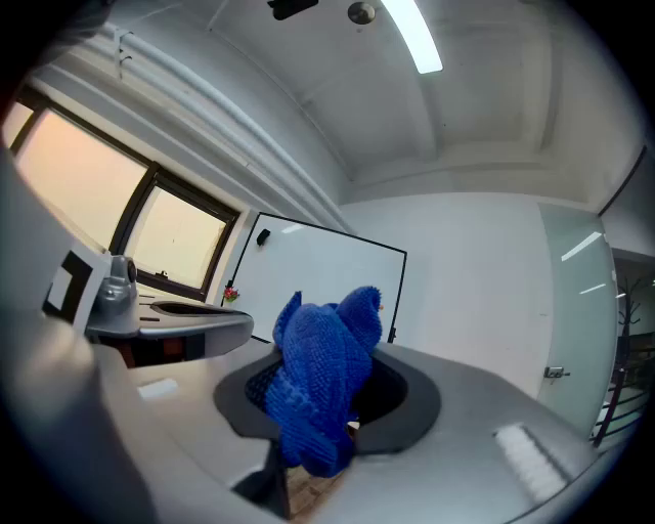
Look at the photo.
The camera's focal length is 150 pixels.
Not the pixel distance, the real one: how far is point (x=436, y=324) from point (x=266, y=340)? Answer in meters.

approx 1.30 metres

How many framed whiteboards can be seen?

One

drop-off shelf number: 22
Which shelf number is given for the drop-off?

The drop-off shelf number is 22.

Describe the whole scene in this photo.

A wide, fisheye view shows an indoor room with pale walls, windows on the left and a door on the right. A crumpled blue textured cloth is in the foreground, in front of a dark-rimmed opening in a grey surface. A framed whiteboard stands against the far side of the room.

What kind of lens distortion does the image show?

Curved fisheye distortion with dark corners

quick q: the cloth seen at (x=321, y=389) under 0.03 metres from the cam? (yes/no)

no

